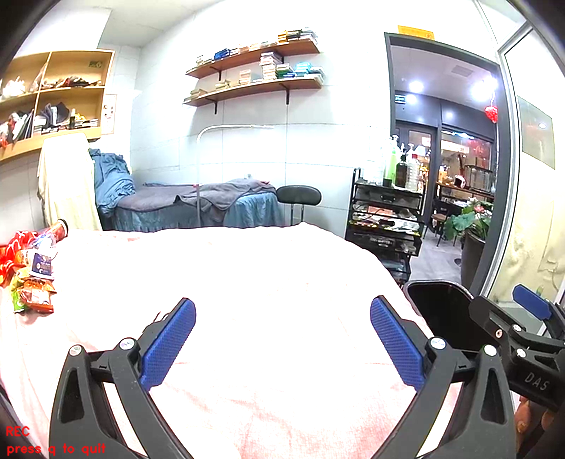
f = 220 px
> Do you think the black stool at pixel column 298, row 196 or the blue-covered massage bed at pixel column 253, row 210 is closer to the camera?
blue-covered massage bed
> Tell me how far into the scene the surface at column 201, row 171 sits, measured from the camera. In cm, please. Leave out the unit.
188.1
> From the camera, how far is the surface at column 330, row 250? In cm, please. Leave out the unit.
46.4
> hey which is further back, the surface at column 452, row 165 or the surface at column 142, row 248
surface at column 452, row 165
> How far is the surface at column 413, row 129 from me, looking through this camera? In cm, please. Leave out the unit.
348.2
